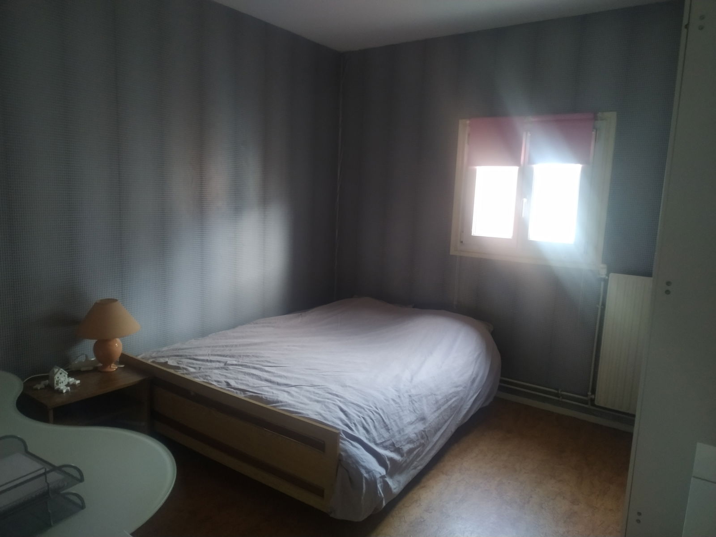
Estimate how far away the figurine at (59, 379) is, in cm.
221.8
